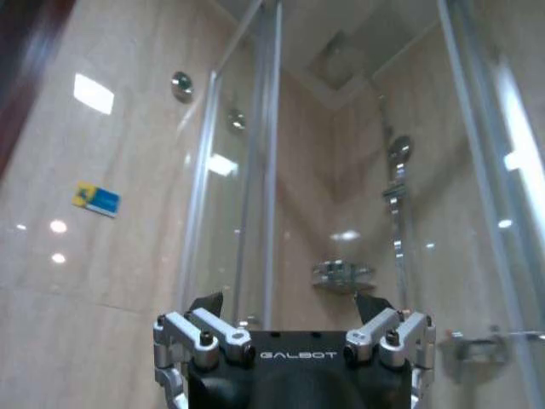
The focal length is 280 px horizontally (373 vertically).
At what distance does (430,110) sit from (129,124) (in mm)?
1366

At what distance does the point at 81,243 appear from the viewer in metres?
0.912

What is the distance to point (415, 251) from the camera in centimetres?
124.9

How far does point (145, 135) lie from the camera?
3.700ft

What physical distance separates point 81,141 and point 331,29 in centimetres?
125.3

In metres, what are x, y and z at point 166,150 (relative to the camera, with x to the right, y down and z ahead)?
(-0.456, -0.177, 1.161)

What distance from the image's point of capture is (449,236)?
45.83 inches

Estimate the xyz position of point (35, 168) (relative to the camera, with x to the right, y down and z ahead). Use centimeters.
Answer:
(-77.5, -9.2, 89.3)

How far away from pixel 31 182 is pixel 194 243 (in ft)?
1.731

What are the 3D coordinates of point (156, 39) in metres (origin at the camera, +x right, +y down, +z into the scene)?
(-0.553, -0.579, 1.286)

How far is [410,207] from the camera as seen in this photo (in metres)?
1.314

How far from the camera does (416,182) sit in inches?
51.94

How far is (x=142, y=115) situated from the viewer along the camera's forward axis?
1148 millimetres

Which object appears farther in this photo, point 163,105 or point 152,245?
point 163,105

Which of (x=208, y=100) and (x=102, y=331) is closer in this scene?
(x=102, y=331)

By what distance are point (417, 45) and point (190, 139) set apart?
1254mm

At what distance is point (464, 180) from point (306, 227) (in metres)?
0.701

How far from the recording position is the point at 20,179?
2.815ft

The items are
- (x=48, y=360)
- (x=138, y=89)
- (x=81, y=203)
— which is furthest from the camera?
(x=138, y=89)

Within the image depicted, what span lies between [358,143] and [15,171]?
153.4 cm

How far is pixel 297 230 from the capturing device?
1355 mm

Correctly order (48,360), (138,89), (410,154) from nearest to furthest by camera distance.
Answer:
(48,360), (138,89), (410,154)

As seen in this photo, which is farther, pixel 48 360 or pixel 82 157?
pixel 82 157
